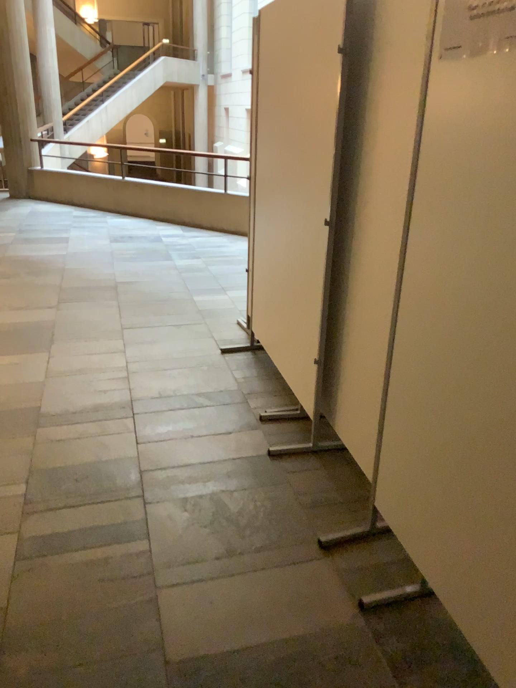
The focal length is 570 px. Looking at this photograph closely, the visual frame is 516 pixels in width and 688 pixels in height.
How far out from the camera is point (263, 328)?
3332 mm

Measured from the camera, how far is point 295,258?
8.64ft

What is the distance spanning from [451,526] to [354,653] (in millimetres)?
473

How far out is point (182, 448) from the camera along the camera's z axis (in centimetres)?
262

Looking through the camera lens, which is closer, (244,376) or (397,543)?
(397,543)

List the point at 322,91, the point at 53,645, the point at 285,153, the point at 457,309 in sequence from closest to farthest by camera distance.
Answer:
1. the point at 457,309
2. the point at 53,645
3. the point at 322,91
4. the point at 285,153

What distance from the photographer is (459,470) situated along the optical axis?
1499 mm

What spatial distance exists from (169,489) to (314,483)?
1.99 feet

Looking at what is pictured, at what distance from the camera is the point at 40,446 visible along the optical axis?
261 cm

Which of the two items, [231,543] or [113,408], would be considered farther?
[113,408]

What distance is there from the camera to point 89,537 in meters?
2.06

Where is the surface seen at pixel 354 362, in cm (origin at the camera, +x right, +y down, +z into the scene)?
(38, 8, 226)

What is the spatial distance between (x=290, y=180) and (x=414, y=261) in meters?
1.15

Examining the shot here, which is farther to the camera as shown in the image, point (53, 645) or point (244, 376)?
point (244, 376)

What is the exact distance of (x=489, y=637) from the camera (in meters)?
1.41

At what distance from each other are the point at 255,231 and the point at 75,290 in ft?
6.86

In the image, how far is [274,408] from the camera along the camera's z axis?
2.97 meters

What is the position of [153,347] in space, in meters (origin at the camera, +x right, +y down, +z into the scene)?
(-0.69, 0.03, 3.69)

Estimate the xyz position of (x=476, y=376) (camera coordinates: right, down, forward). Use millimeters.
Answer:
(535, 85, 1405)

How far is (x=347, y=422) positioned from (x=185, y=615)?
100 centimetres

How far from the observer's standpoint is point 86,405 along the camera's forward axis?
2.96 meters

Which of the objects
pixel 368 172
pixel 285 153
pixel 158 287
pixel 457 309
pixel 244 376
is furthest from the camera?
pixel 158 287

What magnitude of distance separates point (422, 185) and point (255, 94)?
5.85 ft
